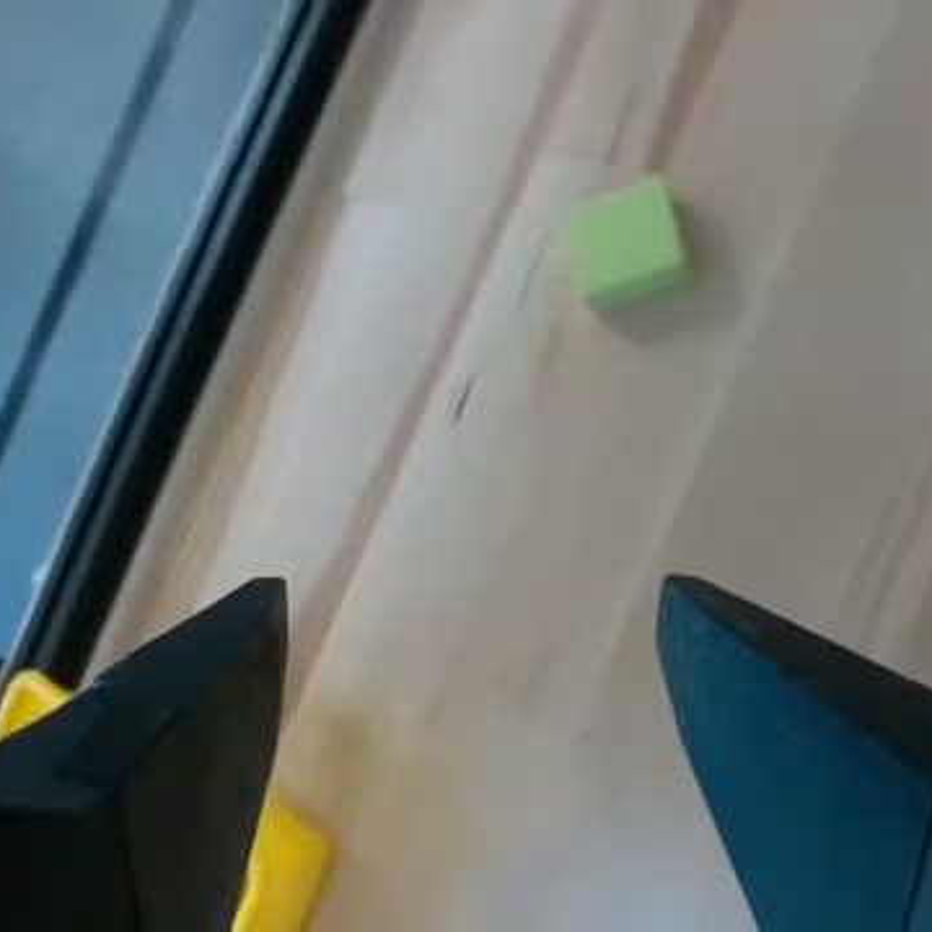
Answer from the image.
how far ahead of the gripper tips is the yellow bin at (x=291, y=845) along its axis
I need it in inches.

About 3.7 inches

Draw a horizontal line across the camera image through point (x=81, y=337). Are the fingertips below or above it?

Below

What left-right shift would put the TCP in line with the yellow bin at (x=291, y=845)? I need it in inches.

Left: 1.8 inches

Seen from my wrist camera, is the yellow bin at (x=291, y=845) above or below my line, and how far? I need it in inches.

Down: 5.1 inches

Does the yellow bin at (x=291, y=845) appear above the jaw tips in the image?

No

